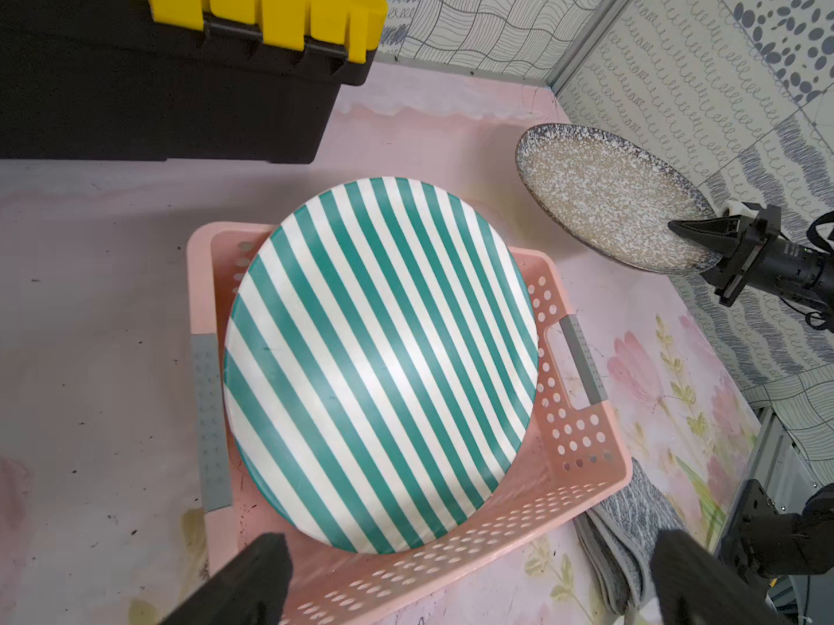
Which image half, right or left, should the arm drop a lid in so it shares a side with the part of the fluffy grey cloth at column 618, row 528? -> right
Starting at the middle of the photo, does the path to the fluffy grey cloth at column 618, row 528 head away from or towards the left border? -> away from
